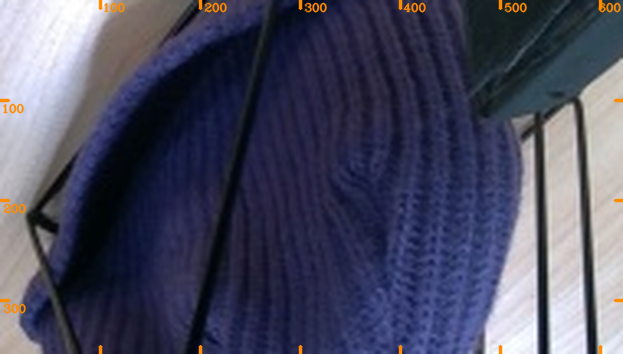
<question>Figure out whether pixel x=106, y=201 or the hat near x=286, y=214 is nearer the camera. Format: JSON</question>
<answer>{"result": "hat near x=286, y=214"}</answer>
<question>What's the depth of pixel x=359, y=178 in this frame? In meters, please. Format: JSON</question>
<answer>{"result_m": 0.159}</answer>
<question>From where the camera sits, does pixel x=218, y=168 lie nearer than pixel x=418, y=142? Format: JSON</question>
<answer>{"result": false}</answer>
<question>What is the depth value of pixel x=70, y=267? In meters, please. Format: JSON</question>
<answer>{"result_m": 0.260}</answer>
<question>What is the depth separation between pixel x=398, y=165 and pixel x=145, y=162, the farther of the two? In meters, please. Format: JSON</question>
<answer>{"result_m": 0.112}</answer>
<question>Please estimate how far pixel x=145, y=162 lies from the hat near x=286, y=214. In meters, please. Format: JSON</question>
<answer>{"result_m": 0.104}</answer>
